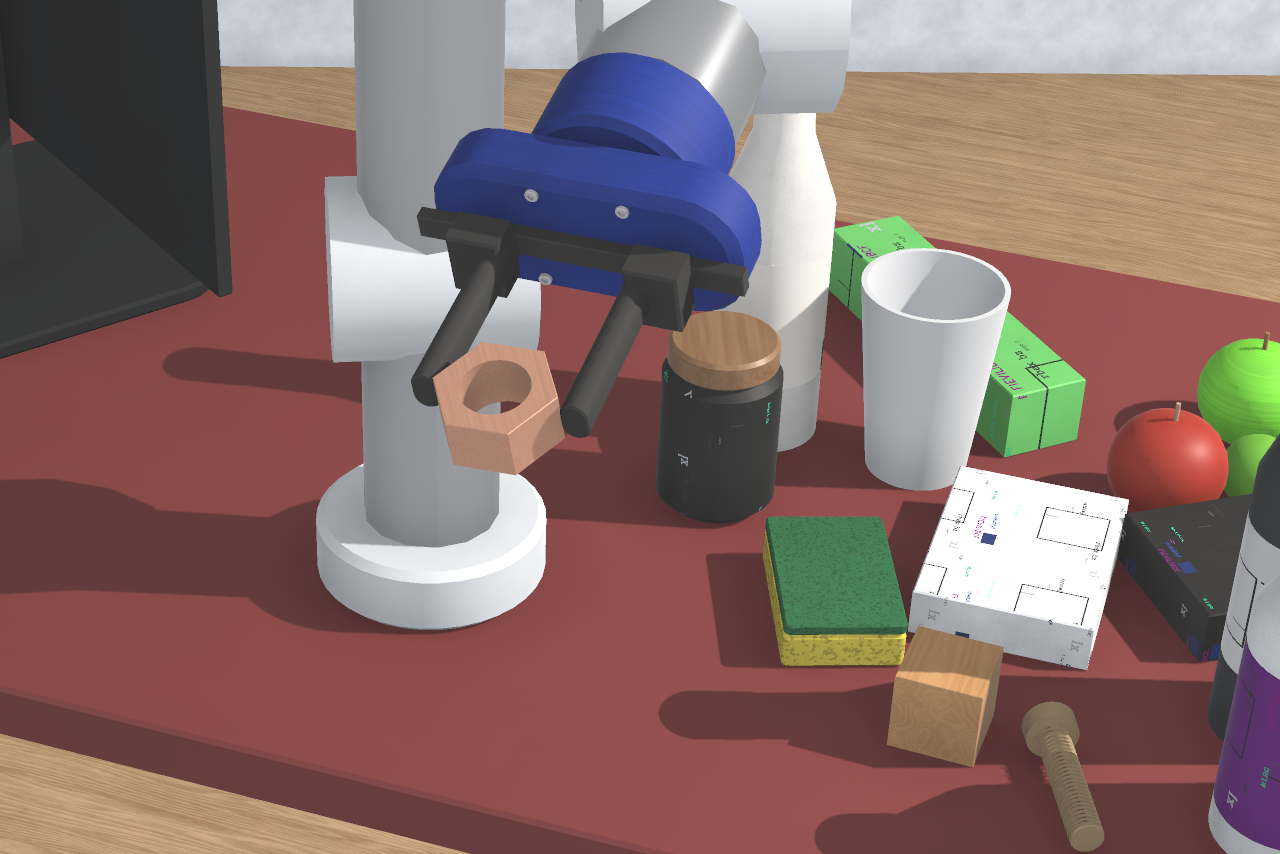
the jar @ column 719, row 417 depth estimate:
1.3 metres
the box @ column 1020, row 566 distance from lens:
1.3 metres
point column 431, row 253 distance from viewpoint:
1.1 metres
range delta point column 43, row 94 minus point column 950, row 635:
0.2 metres
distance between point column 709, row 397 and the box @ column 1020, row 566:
0.2 metres
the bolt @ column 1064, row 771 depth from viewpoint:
1.1 metres
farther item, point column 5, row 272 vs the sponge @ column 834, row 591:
point column 5, row 272
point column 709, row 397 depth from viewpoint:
1.3 metres
